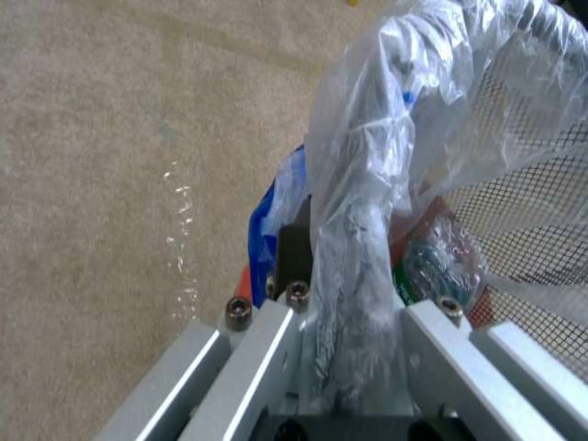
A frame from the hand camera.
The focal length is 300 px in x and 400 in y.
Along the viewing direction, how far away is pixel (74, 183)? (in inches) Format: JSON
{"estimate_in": 16.8}
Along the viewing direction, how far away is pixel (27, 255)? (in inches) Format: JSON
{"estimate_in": 14.6}
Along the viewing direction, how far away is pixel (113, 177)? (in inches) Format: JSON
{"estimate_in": 17.7}
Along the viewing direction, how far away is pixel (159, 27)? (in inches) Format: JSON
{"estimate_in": 23.7}
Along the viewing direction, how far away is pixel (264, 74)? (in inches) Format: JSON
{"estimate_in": 26.9}
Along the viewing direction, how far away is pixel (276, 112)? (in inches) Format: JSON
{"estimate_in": 25.6}
